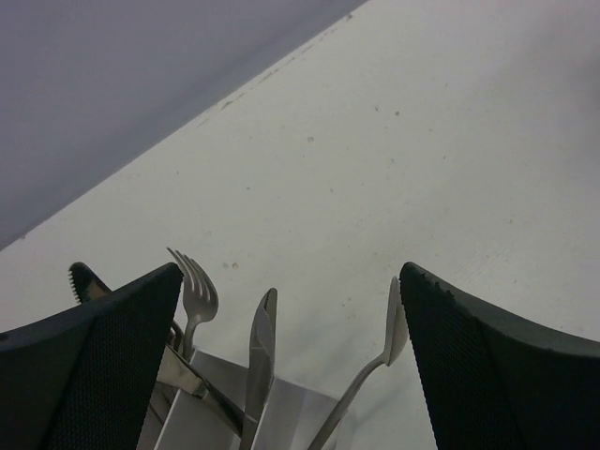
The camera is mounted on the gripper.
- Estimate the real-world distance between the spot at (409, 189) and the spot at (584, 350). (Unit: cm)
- Close to 33.1 cm.
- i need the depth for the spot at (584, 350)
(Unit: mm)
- I'd estimate 64 mm.
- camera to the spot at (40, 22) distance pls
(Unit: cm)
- Roughly 38.8 cm from the viewpoint.
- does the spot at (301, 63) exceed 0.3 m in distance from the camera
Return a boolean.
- True
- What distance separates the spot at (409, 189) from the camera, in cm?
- Looks like 38.4 cm.
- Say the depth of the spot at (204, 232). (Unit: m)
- The spot at (204, 232) sits about 0.422 m away.
